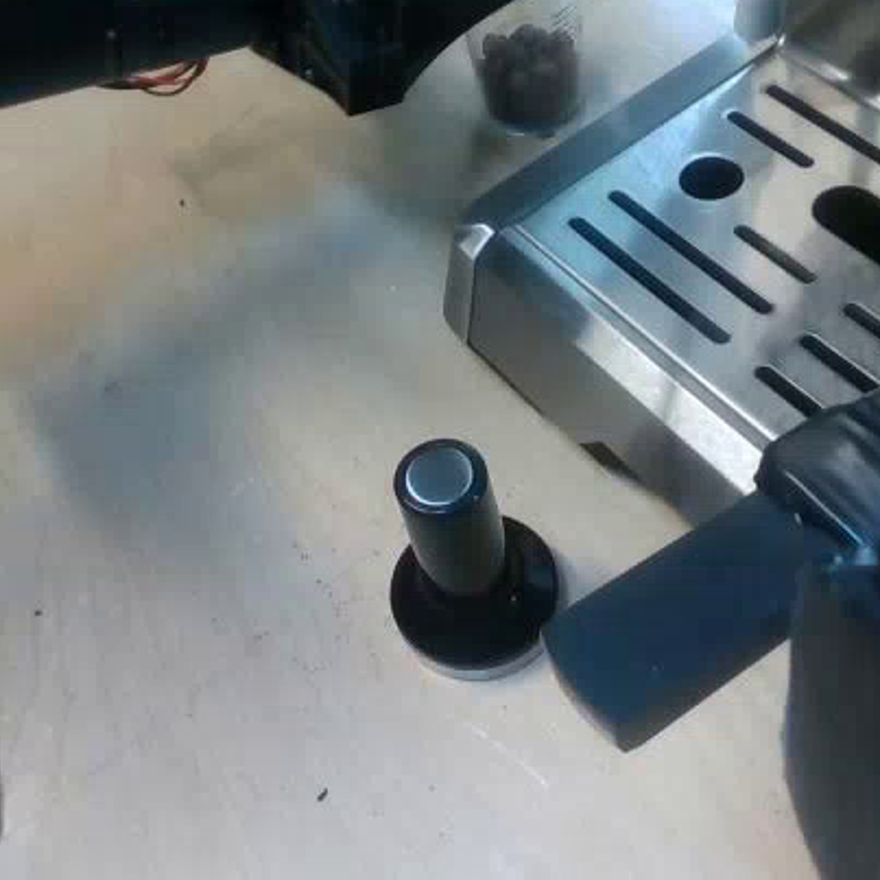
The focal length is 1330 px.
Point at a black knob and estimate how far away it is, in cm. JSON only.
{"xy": [472, 595], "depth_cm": 37.3}
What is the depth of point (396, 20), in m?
0.403
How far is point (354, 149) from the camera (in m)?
0.532
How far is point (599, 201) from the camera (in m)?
0.409
